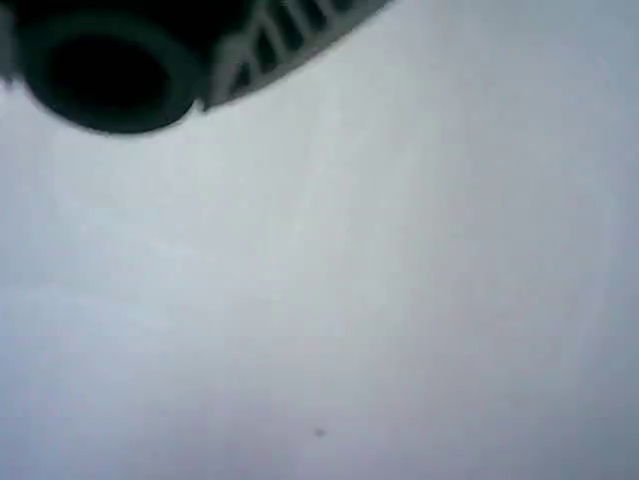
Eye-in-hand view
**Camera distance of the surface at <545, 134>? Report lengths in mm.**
Its depth is about 210 millimeters.

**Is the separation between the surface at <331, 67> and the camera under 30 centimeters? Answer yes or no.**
yes

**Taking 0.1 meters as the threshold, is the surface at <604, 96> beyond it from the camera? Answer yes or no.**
yes

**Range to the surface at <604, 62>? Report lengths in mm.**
About 201 millimeters.

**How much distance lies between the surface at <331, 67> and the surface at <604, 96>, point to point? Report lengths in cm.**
They're about 12.3 centimeters apart.

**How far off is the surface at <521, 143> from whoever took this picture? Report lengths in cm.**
About 21.1 centimeters.

